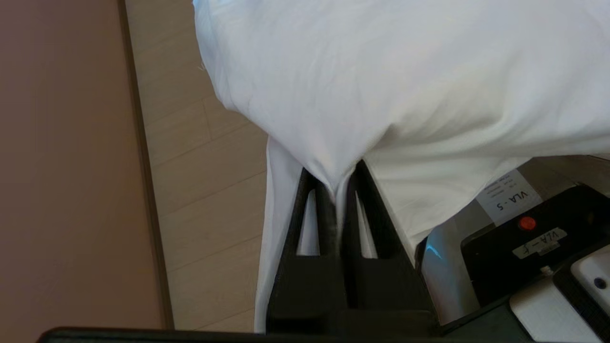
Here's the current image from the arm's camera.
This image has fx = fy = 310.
Seen from the camera, of the red button @ (526, 223) and the pink wall @ (61, 157) the further one is the pink wall.
In the real scene, the pink wall @ (61, 157) and the red button @ (526, 223) are separated by 112.9 cm, point to point.
The real-world distance between point (58, 226) and the white label @ (507, 197) is approximately 102.6 cm.
distance from point (202, 135) to point (216, 136) is roughly 6.0 cm
Between the white label @ (507, 197) and point (216, 136), the lens is nearest to the white label @ (507, 197).
The depth of point (116, 39) is 134.3 cm.
